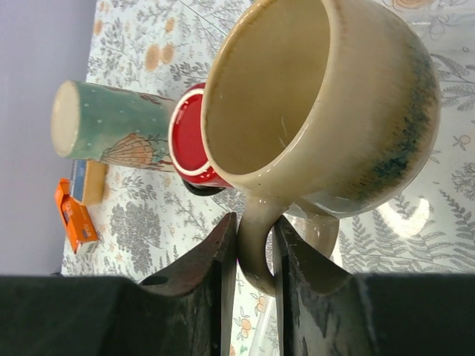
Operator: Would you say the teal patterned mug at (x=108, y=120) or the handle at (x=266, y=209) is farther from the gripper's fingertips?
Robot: The teal patterned mug.
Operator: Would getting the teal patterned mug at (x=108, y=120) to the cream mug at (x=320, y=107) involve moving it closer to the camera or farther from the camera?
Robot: Closer.
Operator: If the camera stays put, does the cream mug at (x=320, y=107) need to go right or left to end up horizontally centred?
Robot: Left.
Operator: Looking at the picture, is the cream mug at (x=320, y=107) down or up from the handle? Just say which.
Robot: Up.
